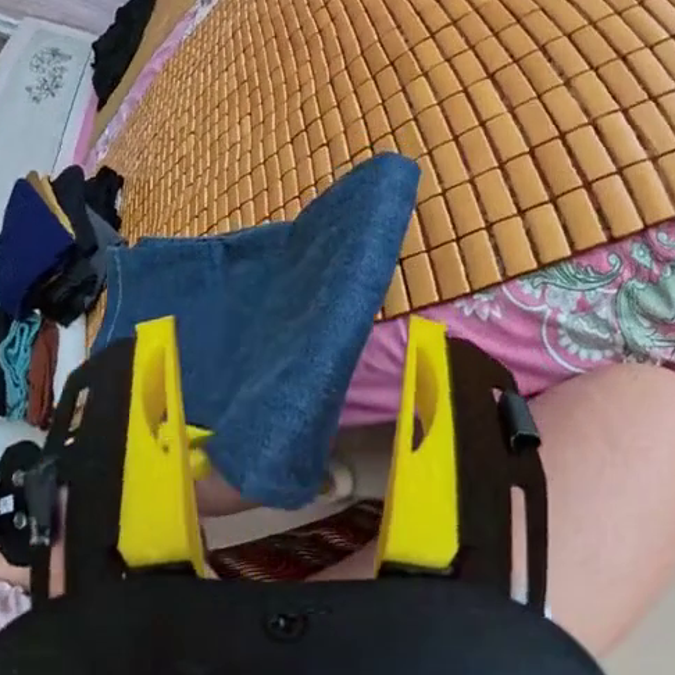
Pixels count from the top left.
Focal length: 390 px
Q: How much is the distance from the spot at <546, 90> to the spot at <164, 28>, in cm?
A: 139.0
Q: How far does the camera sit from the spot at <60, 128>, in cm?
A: 136.9
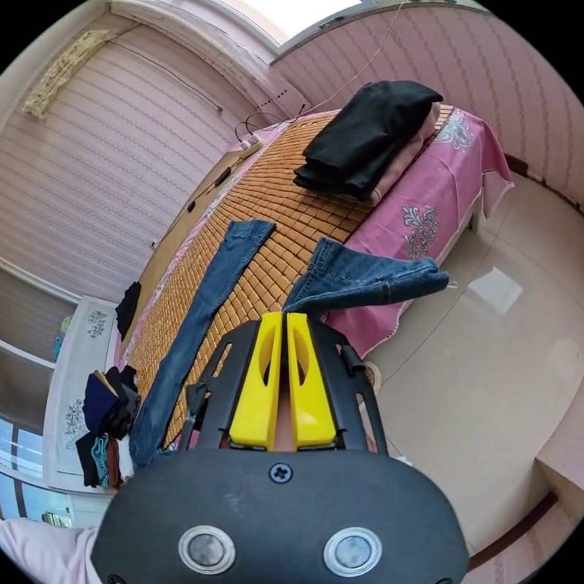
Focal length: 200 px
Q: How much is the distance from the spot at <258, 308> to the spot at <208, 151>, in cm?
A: 216.1
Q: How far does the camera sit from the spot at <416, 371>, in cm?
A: 69.1
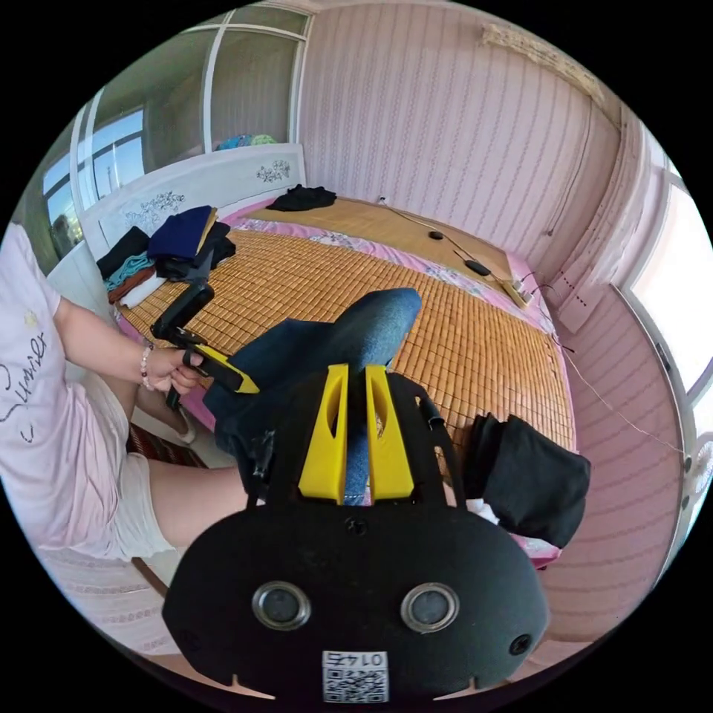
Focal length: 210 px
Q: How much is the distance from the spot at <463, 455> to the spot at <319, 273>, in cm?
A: 85.6
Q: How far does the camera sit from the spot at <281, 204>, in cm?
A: 142.0
